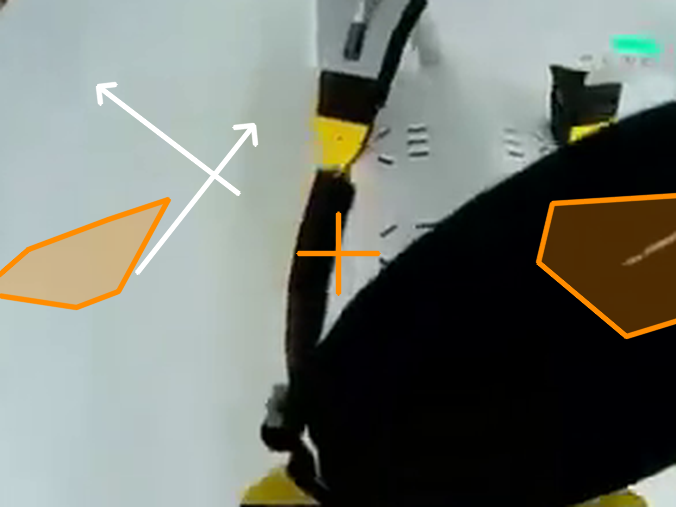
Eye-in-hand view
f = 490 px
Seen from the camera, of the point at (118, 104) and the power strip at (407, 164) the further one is the point at (118, 104).
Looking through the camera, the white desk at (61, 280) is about 21 cm away.
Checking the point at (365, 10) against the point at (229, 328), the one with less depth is the point at (365, 10).
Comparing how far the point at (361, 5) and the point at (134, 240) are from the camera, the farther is the point at (134, 240).
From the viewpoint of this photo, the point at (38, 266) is 22 cm away.
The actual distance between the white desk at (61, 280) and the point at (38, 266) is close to 2 cm.
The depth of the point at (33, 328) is 20 cm.
